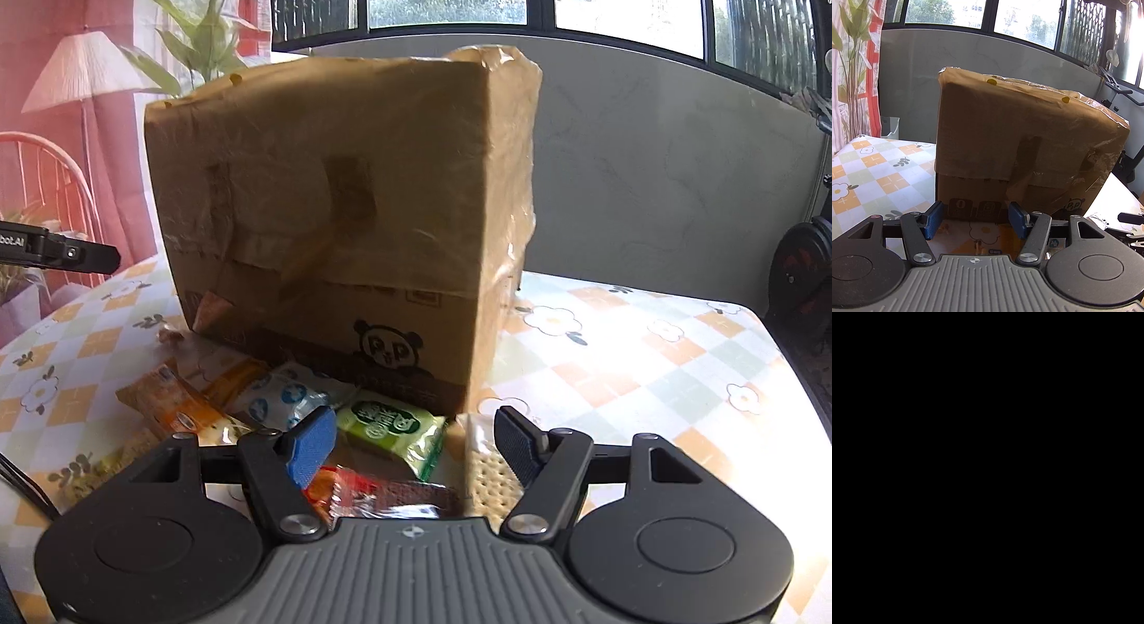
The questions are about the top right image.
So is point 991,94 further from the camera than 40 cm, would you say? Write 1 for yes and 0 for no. 0
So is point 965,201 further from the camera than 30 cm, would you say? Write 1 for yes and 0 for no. 0
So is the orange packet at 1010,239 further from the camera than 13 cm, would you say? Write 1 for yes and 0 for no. 1
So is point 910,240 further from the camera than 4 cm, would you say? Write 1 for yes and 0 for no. 1
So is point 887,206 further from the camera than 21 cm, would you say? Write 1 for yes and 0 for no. 1
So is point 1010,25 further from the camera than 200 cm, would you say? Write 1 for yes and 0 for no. 0
